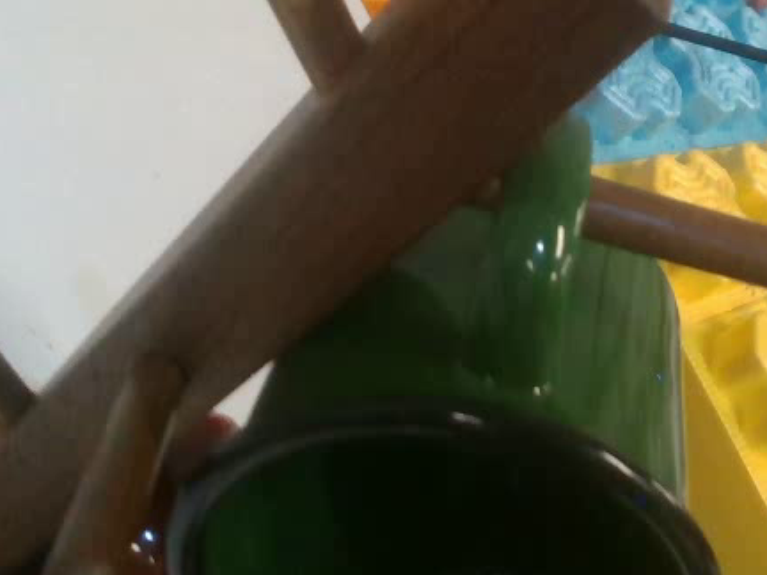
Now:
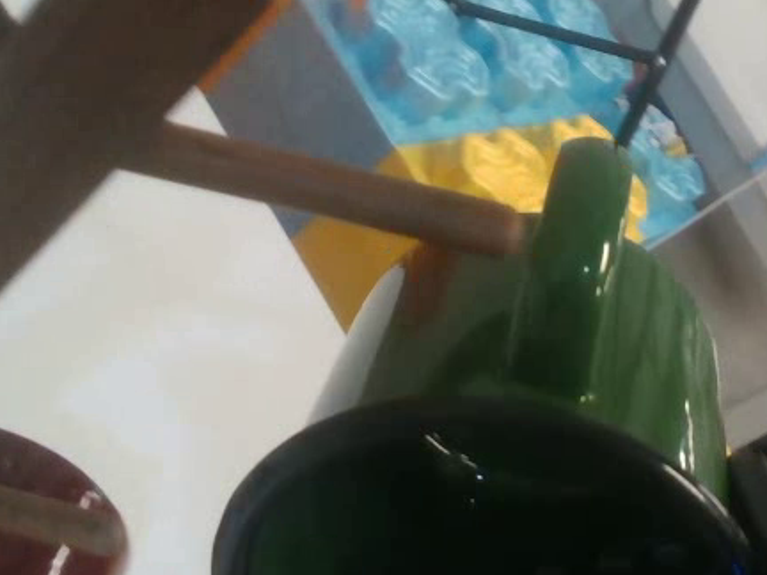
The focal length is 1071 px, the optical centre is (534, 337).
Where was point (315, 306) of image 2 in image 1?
hidden
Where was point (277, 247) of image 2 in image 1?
hidden
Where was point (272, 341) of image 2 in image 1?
hidden
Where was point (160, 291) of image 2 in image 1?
hidden
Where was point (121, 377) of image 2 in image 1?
hidden
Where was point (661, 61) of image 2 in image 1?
out of view
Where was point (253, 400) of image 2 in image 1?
hidden
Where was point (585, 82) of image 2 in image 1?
out of view
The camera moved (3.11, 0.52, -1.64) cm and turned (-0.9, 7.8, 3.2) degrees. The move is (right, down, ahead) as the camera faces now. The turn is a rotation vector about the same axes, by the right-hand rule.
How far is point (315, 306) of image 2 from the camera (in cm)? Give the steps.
In image 1: hidden, so can't triangulate
Estimated depth ≈ 54.8 cm
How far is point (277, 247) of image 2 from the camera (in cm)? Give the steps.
In image 1: hidden, so can't triangulate
Estimated depth ≈ 54.9 cm
